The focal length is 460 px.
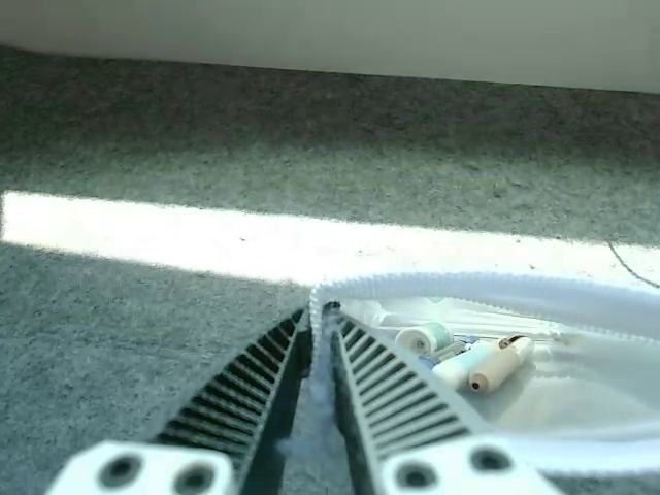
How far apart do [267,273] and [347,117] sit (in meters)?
0.13

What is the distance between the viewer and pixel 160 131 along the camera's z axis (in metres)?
0.32

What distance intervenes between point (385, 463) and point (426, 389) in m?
0.03

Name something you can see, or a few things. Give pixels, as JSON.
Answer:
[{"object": "small tube", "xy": [466, 355]}]

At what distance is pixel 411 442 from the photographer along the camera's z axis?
0.08 m

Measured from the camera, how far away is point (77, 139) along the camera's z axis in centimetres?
31.2

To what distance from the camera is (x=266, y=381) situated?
0.341ft

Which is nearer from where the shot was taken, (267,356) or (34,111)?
(267,356)

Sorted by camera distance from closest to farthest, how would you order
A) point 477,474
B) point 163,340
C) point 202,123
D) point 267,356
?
1. point 477,474
2. point 267,356
3. point 163,340
4. point 202,123

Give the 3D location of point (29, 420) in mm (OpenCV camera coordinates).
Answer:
(-157, 90, 241)

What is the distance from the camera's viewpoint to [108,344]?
0.846 feet

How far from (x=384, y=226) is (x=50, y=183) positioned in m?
0.21

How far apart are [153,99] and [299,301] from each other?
0.18 m

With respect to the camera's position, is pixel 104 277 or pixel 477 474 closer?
pixel 477 474

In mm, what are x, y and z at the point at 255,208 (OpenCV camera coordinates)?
(-49, -24, 294)

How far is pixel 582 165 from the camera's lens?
12.29 inches

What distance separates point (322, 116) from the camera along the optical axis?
32.4 cm

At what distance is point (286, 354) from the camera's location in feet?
0.37
